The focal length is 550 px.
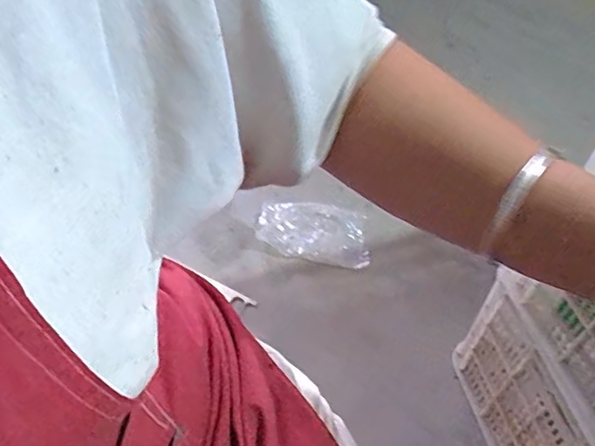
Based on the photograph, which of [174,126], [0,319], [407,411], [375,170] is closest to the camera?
[0,319]

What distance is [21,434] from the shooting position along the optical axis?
0.170m

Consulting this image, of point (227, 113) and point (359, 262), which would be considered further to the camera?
point (359, 262)

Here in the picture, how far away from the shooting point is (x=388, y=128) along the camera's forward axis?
303 millimetres

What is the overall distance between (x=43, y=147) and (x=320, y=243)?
104.0 centimetres

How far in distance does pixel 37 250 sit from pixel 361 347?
0.976m

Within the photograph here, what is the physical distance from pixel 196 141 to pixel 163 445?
174mm

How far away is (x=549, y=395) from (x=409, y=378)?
0.337 m

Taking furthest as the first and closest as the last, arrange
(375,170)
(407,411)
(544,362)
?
1. (407,411)
2. (544,362)
3. (375,170)

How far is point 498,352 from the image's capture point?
863 mm

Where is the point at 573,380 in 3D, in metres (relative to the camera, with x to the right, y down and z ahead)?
(0.356, 0.203, 0.695)

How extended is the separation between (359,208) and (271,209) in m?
0.200

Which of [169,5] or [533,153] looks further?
[533,153]

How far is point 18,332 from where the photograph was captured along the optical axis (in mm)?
159

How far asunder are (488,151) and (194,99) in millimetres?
149

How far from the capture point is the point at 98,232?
19.0 centimetres

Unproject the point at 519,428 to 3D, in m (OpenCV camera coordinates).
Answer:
(0.354, 0.326, 0.861)

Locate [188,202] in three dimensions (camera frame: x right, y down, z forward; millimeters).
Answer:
(-51, -9, 263)

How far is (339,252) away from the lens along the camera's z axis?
1.183 meters

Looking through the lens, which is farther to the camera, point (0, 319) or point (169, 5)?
point (169, 5)

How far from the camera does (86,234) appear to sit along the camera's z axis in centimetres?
18.6

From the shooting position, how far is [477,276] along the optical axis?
114.5 cm

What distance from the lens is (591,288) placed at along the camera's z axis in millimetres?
260
